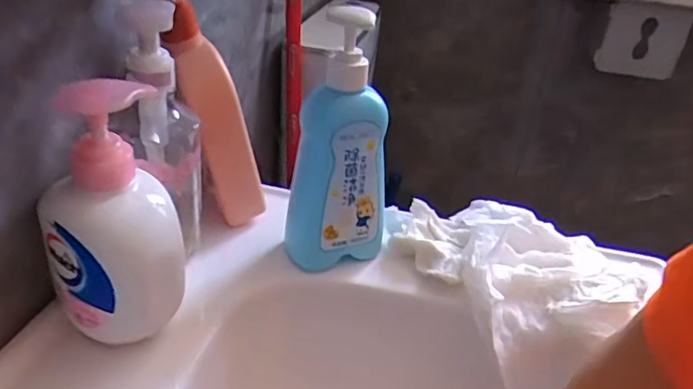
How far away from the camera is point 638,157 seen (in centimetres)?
124.4

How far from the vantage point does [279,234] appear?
0.525 meters

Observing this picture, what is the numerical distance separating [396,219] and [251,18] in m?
0.379

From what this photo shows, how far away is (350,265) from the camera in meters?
0.471

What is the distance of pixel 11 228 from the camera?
13.51 inches

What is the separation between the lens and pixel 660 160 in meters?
1.246

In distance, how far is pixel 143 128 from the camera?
39.0 centimetres

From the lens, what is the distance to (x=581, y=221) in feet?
4.529

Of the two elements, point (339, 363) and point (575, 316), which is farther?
point (339, 363)

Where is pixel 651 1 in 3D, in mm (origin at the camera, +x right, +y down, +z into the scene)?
(562, -355, 1012)

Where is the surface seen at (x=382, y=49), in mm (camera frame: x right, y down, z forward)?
(79, -317, 1203)

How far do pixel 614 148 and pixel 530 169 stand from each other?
18.7cm

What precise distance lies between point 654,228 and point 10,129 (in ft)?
4.560

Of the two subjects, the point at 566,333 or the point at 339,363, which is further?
the point at 339,363

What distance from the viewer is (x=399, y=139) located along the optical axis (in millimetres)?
1419

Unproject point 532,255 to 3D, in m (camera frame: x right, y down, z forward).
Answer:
(0.161, 0.053, 0.474)

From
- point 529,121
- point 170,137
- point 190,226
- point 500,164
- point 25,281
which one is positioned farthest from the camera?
point 500,164

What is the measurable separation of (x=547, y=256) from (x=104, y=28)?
39.5 centimetres

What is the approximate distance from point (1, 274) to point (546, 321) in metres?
0.381

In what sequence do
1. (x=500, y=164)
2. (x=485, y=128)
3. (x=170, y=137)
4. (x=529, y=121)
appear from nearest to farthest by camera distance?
(x=170, y=137) → (x=529, y=121) → (x=485, y=128) → (x=500, y=164)

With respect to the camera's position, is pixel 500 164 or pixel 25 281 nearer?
pixel 25 281

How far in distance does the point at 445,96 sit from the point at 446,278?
99.2cm

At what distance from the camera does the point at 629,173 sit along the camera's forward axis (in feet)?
4.184
